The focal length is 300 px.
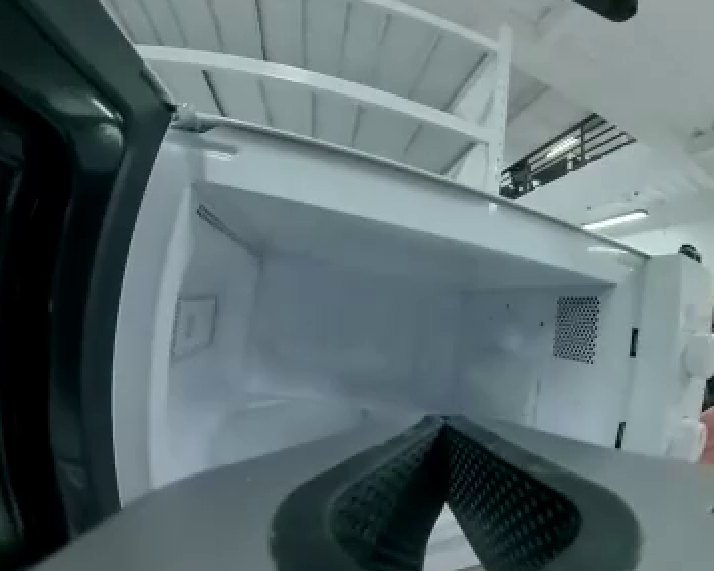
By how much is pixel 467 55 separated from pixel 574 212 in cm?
416.9

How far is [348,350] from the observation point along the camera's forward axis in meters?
0.401

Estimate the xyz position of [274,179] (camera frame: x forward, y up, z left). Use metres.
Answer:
(0.140, 0.048, 0.039)

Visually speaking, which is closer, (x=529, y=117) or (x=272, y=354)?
(x=272, y=354)

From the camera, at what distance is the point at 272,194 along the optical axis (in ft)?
0.458

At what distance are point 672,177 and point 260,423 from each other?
449.1cm

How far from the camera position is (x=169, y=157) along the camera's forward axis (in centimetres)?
12.8

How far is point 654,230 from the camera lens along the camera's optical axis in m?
2.796

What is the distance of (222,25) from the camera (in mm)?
1054

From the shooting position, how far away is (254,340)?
1.251 ft

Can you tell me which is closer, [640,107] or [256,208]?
[256,208]

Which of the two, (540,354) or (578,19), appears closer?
(540,354)

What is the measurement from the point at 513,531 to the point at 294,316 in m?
0.352

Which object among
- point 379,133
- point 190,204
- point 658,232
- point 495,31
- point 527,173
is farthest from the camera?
point 527,173

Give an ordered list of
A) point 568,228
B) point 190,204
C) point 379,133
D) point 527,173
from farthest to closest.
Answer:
point 527,173 > point 379,133 > point 568,228 > point 190,204

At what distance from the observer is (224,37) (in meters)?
1.128

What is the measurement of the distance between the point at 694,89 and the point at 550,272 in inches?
120.03

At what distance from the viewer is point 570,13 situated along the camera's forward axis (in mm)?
1108

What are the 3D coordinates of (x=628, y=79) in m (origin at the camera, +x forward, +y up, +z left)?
(1.448, 1.658, -2.014)

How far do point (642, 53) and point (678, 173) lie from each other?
1.995 m

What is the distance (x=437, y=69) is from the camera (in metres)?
1.074

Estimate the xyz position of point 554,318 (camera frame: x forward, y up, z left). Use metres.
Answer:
(0.234, -0.032, -0.175)

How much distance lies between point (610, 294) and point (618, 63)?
2.651 m
